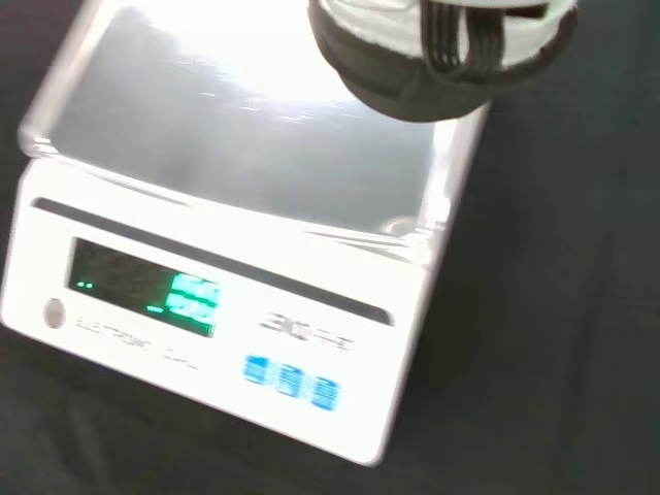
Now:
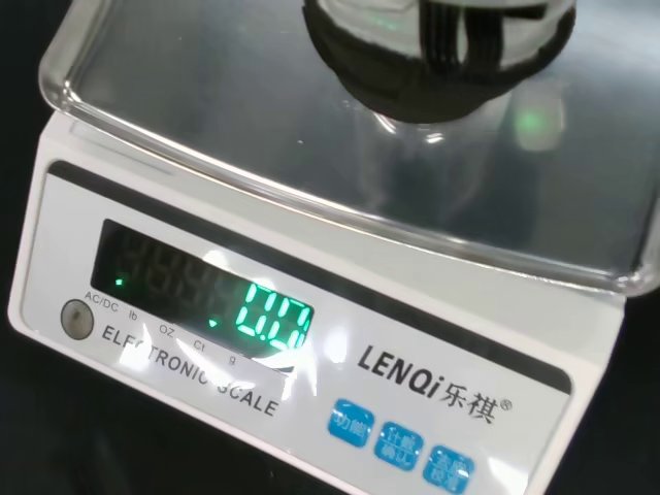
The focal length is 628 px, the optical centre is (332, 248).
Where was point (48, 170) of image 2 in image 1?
[28, 204]
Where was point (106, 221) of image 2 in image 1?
[73, 238]
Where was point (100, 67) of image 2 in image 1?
[67, 130]
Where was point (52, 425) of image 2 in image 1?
[35, 400]
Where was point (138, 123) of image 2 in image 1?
[95, 166]
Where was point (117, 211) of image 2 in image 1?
[81, 230]
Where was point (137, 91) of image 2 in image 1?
[94, 144]
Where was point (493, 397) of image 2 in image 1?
[350, 337]
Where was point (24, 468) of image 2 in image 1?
[14, 434]
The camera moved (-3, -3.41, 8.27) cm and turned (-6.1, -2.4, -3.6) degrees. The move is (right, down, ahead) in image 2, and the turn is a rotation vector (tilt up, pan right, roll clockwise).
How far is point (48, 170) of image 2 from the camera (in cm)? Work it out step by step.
Same point in image 1: (28, 204)
Lens distortion: small
Without the rotation = (28, 204) rotated by (6.1, 2.4, 3.6) degrees = (61, 119)
Disparity in y = 119 - 170 = -51 px
Pixels from centre = 119 - 248 = -129 px
Depth = (focal length * move down - pixels from centre * move ahead) / disparity = (628 * (-3.41) - (-129) * 8.27) / (-51) = (-2141.48 - (-1066.83)) / (-51) = -1074.65 / (-51) = 21.1 cm
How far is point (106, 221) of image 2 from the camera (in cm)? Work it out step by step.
Same point in image 1: (73, 238)
Lens distortion: small
Without the rotation = (73, 238) rotated by (6.1, 2.4, 3.6) degrees = (104, 156)
Disparity in y = 156 - 221 = -65 px
Pixels from centre = 156 - 248 = -92 px
Depth = (focal length * move down - pixels from centre * move ahead) / disparity = (628 * (-3.41) - (-92) * 8.27) / (-65) = (-2141.48 - (-760.84)) / (-65) = -1380.64 / (-65) = 21.2 cm
